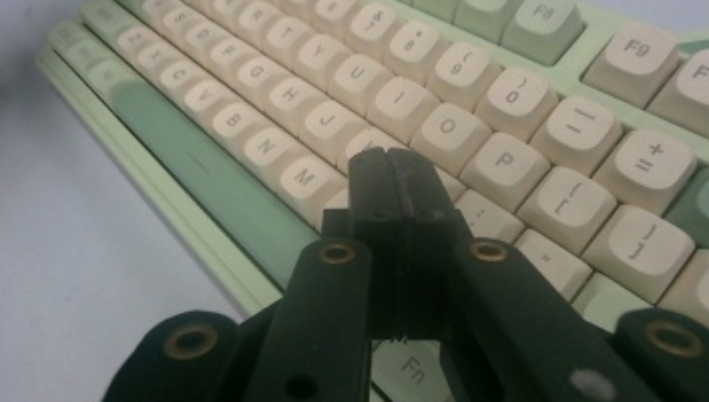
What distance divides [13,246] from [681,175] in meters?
0.235

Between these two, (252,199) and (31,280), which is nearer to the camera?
(252,199)

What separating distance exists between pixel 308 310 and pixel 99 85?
0.529 feet

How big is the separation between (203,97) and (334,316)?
12.0 cm

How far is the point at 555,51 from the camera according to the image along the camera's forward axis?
13.0cm

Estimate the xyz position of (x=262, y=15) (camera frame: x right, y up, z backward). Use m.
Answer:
(-0.036, 0.072, -0.167)

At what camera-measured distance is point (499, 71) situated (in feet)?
0.428

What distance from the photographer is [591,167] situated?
0.113 meters

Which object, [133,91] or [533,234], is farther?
[133,91]

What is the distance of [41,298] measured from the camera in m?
0.166

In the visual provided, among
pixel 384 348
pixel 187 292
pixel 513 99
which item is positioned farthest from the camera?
pixel 187 292

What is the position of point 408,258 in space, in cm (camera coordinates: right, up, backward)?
(1.0, -1.1, -8.1)

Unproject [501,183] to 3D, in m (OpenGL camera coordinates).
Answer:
(0.039, 0.005, -0.116)

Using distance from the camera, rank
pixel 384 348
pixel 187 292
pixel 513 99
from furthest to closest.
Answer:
pixel 187 292 > pixel 513 99 > pixel 384 348

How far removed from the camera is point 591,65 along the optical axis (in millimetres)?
129

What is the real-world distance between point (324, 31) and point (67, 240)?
0.133 metres

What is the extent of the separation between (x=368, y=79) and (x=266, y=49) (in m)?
0.048

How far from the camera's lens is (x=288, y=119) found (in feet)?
0.473

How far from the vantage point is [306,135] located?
0.457ft

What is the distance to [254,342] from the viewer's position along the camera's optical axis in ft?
0.210

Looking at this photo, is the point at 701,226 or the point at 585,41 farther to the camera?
the point at 585,41

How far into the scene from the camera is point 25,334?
0.527 ft
